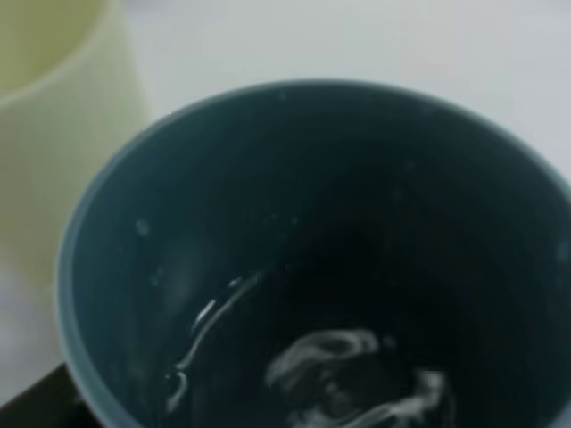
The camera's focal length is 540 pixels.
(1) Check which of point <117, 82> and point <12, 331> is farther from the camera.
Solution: Point <12, 331>
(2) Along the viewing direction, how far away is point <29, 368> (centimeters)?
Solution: 14.9 centimetres
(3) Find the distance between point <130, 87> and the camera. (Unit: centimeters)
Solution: 13.0 centimetres
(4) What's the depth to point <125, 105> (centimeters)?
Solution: 12.9 centimetres
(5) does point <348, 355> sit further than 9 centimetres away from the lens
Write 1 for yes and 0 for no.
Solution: 1
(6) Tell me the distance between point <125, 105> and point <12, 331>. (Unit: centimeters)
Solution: 7.6 centimetres
